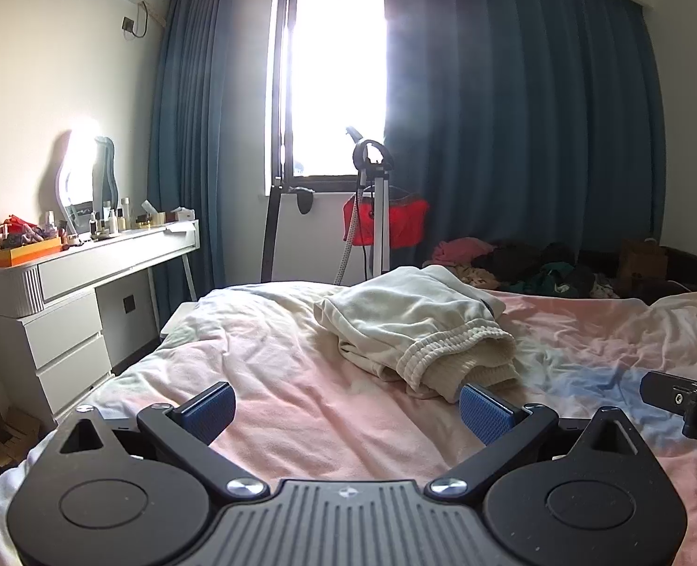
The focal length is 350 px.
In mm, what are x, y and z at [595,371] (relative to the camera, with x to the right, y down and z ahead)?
(428, 148, 478)

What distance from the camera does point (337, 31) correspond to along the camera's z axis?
70.69 inches

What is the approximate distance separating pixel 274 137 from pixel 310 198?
469 millimetres

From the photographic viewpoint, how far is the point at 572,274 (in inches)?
51.80

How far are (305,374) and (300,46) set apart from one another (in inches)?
86.55

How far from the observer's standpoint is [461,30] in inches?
59.02

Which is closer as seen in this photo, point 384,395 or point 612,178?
point 384,395

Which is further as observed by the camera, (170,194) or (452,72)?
(170,194)

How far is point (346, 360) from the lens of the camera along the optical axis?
539 millimetres

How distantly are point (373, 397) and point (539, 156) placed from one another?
1.761 m

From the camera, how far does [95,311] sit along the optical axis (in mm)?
1051

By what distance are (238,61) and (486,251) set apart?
1981 millimetres

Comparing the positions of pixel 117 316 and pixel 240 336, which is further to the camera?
pixel 117 316

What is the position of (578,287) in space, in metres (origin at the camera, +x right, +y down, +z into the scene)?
(0.970, 0.007, 1.244)

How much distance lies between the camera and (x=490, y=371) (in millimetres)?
444

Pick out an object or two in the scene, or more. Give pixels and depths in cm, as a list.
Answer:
- bed [298, 424]: 36.6 cm

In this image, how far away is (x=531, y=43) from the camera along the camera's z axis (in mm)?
1419

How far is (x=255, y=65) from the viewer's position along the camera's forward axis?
1917mm
